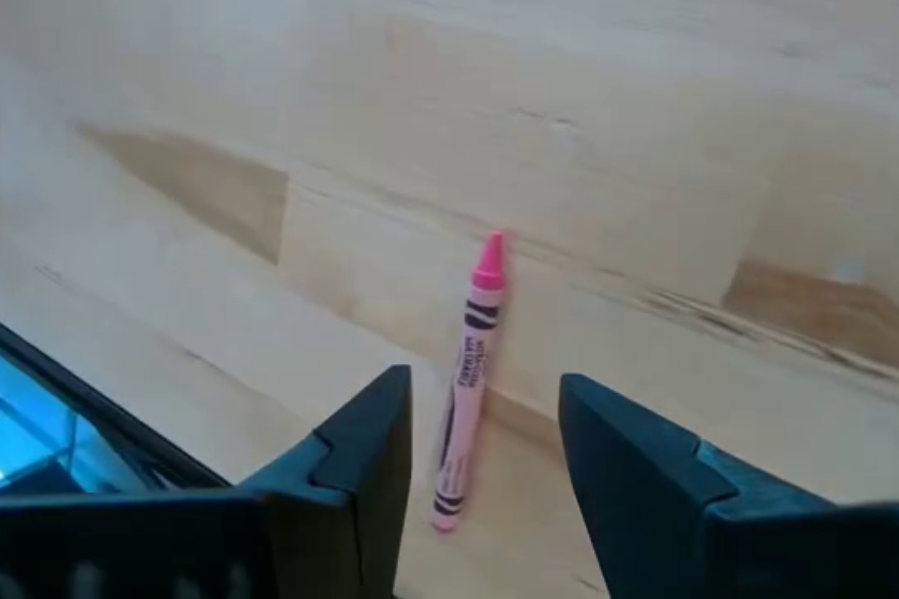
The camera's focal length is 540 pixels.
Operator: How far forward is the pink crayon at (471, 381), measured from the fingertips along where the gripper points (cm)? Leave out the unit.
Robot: 4.0
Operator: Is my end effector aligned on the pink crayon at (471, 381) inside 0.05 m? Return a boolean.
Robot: true
